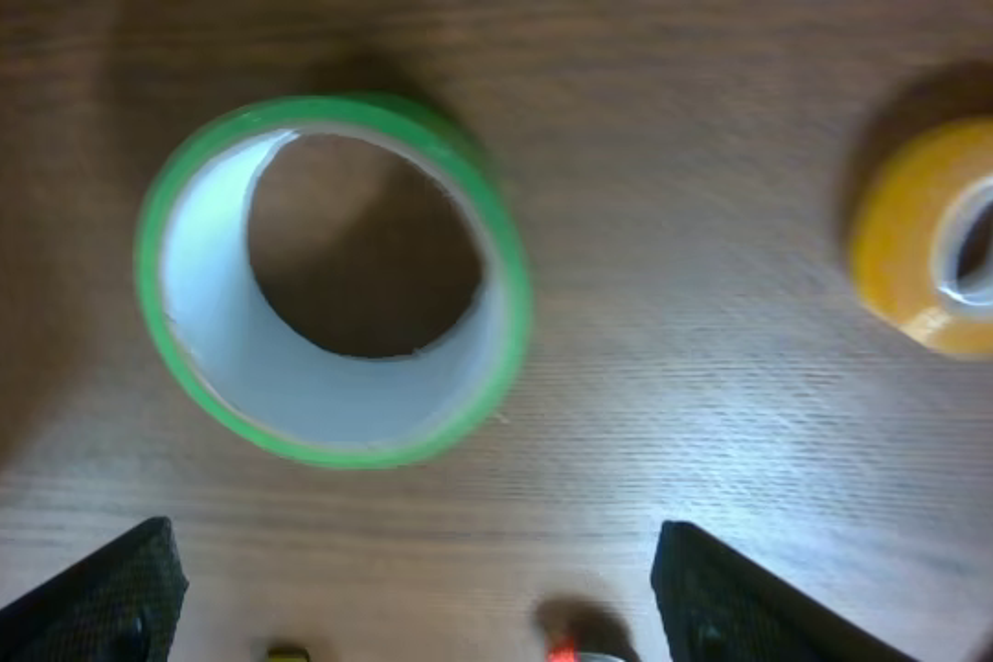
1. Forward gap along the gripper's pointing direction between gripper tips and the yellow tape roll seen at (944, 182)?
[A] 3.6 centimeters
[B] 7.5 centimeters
B
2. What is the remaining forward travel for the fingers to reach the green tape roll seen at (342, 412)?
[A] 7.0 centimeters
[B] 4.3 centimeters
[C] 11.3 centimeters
A
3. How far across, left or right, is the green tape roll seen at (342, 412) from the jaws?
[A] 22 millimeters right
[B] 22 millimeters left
B
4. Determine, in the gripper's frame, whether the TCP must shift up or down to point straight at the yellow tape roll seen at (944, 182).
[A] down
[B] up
B
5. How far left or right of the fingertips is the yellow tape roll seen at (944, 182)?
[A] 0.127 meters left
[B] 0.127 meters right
B
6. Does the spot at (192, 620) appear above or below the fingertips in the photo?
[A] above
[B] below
B
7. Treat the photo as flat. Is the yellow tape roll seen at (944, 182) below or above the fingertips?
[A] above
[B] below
A
